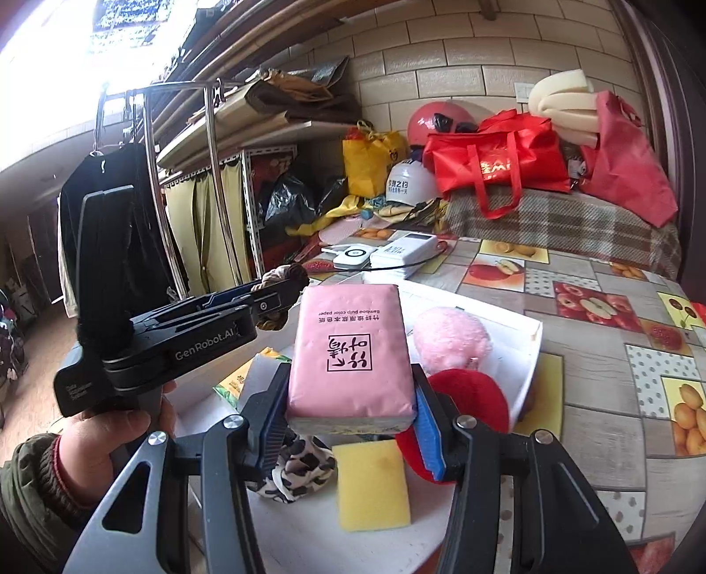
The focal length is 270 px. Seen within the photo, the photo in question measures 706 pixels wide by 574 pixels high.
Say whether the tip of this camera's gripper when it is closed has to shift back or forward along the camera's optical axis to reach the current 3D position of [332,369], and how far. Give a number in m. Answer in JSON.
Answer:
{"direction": "back", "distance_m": 0.026}

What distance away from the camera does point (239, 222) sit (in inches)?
40.89

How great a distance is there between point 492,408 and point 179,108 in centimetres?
198.3

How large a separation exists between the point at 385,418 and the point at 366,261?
0.429m

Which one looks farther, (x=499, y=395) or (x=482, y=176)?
(x=482, y=176)

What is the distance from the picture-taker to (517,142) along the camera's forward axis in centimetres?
49.7

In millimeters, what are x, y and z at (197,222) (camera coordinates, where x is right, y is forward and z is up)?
(-841, 1292, 424)

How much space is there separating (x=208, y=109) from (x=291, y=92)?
28.8 cm

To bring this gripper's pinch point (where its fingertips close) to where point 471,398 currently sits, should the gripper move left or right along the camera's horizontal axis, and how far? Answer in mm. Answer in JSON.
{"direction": "right", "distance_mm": 65}

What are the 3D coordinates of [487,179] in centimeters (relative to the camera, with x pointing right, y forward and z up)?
(34.7, 57.4, 30.2)

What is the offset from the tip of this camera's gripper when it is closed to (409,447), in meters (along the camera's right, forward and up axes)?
(0.032, 0.003, -0.045)

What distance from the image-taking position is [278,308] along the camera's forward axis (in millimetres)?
183

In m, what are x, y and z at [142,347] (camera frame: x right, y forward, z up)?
(-0.094, 0.096, -0.022)

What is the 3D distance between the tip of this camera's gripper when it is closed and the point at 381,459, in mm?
63

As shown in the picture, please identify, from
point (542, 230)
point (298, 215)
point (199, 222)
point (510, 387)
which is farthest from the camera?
point (199, 222)

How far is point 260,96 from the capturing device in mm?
616

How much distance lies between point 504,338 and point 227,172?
1.165 m

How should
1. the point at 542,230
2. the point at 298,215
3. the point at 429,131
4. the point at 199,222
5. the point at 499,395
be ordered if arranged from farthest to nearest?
the point at 199,222
the point at 298,215
the point at 429,131
the point at 542,230
the point at 499,395

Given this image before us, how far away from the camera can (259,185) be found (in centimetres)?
102.4

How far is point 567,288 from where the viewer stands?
0.346 m

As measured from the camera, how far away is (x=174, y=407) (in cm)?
21.9

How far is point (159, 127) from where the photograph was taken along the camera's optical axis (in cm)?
135.6

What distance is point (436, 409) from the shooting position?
0.084 meters

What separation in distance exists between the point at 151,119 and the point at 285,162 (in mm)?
659

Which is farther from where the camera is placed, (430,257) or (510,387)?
(430,257)

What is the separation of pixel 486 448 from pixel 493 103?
3.644 feet
